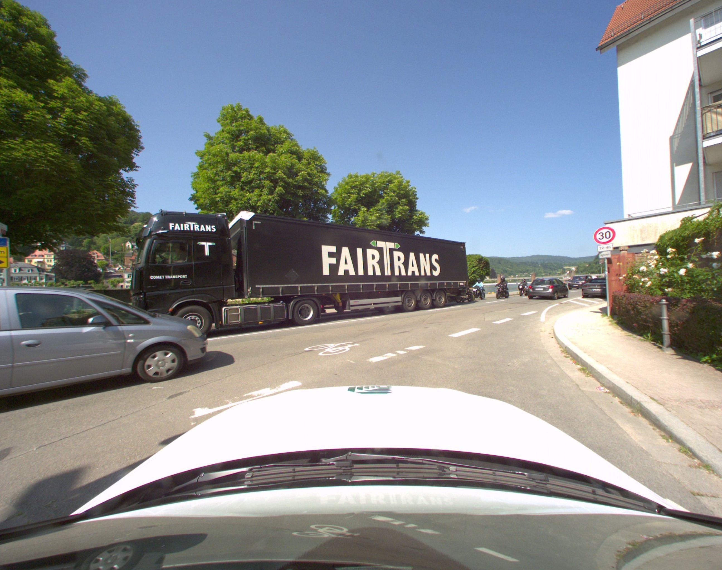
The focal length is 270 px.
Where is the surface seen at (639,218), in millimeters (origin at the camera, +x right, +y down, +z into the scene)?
(9155, -2164, 9059)

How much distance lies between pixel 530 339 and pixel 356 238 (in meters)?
7.77

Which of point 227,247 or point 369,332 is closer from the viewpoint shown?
point 369,332

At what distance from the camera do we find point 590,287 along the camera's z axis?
18.5 meters

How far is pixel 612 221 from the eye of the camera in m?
9.38

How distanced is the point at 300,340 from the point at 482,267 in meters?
26.6

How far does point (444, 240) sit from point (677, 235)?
984cm

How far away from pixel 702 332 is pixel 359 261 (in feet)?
32.3

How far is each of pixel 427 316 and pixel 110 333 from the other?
392 inches

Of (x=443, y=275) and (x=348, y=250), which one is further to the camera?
(x=443, y=275)

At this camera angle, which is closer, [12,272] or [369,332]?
[369,332]

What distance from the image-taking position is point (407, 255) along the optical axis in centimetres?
1403

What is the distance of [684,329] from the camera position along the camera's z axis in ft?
14.3

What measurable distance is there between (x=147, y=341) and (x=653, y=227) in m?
13.9

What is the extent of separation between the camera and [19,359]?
3479mm

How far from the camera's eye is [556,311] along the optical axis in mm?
12073

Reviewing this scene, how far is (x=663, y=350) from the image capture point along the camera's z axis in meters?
4.66

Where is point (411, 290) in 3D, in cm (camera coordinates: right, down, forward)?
(240, 39, 1421)

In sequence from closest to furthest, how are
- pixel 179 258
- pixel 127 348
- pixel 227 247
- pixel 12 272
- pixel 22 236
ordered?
pixel 127 348 < pixel 179 258 < pixel 227 247 < pixel 12 272 < pixel 22 236

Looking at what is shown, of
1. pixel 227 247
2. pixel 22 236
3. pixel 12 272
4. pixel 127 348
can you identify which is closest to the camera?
pixel 127 348

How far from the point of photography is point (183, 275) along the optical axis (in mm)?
7985

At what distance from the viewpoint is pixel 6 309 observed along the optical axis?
407 centimetres

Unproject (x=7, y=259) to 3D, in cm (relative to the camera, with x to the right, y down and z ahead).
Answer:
(-1290, -85, 972)
